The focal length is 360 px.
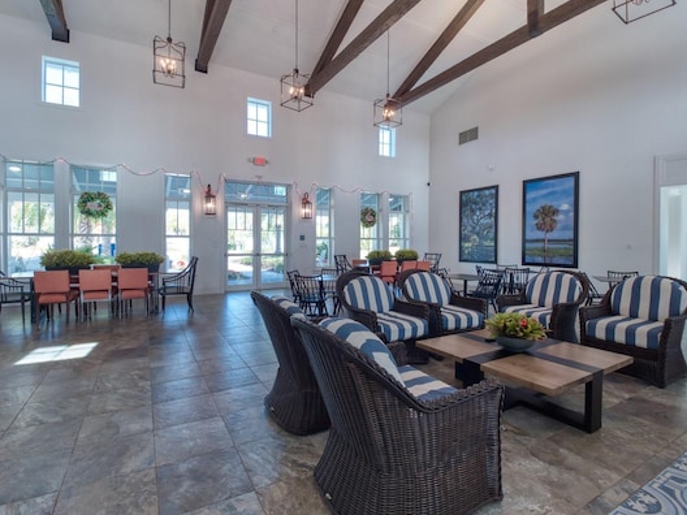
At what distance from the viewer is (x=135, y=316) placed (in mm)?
5967

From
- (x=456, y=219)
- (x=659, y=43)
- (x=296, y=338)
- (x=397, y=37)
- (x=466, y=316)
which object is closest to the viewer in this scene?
(x=296, y=338)

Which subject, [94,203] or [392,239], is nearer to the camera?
[94,203]

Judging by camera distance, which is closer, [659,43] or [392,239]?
[659,43]

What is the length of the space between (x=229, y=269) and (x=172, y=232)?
1537 mm

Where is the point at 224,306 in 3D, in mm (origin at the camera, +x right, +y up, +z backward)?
(-2251, -912, -6922)

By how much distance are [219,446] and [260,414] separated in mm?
451

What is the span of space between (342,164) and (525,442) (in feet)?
27.9

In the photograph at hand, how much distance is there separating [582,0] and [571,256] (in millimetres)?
4770

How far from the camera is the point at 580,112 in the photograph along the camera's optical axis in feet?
25.2

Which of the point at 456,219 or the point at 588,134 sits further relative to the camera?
the point at 456,219

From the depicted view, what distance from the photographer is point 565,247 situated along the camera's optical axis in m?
7.97

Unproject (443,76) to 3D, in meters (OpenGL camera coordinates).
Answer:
(2.38, 4.35, -8.55)

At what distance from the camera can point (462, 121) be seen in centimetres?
1024

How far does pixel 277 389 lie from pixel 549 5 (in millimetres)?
9271

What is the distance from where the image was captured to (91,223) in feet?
23.9

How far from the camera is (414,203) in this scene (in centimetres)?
1112

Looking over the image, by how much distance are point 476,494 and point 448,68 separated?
9920 millimetres

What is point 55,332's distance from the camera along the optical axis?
494cm

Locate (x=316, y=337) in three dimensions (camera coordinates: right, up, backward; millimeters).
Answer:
(-113, -338, -1562)

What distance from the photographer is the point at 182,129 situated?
7.87 metres

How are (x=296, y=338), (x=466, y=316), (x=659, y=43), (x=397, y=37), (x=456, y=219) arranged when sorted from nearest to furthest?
(x=296, y=338)
(x=466, y=316)
(x=659, y=43)
(x=397, y=37)
(x=456, y=219)

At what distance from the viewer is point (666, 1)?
6.55m
